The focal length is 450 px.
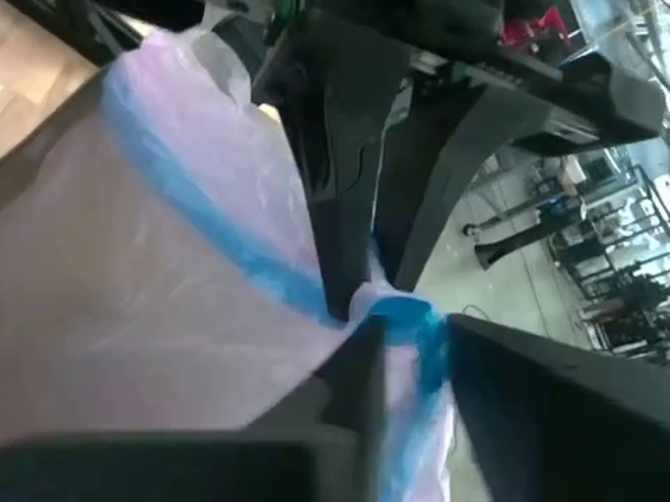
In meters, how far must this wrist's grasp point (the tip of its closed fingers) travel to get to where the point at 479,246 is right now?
4.204

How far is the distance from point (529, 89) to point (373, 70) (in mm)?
61

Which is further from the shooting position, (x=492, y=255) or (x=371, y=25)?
(x=492, y=255)

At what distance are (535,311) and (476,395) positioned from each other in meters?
5.107

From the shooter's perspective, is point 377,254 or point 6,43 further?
point 6,43

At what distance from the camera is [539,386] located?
0.222ft

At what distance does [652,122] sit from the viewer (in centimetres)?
14.5

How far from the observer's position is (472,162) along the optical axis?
5.42 inches

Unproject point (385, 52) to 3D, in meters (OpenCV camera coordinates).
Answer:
(0.013, -0.051, 0.116)

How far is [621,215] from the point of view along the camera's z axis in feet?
14.576

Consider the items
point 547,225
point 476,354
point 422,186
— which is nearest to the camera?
point 476,354

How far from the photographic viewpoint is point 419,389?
10.4cm

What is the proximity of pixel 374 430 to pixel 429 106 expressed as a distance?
106 millimetres

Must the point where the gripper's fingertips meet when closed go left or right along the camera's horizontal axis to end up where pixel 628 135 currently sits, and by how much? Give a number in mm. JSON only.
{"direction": "right", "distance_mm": 85}

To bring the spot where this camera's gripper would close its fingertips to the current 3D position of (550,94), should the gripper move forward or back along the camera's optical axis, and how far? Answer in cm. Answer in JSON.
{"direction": "forward", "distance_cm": 4.0}

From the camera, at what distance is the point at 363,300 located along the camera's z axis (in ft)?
0.435

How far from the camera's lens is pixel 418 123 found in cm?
15.1

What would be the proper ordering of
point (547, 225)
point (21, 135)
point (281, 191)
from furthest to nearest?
point (547, 225) > point (21, 135) > point (281, 191)

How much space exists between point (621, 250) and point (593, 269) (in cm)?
34.4

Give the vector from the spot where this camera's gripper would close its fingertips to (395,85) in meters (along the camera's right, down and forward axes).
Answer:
(-0.003, -0.064, 0.013)

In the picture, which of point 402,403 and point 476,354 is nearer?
point 476,354

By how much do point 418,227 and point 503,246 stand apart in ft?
13.636

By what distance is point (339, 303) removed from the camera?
138 mm

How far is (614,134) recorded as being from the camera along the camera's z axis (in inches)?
6.08

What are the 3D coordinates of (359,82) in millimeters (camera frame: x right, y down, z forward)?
(7, -44, 119)

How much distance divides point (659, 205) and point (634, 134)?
517.2 centimetres

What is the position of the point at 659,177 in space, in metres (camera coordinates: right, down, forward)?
(3.208, -0.725, 4.202)
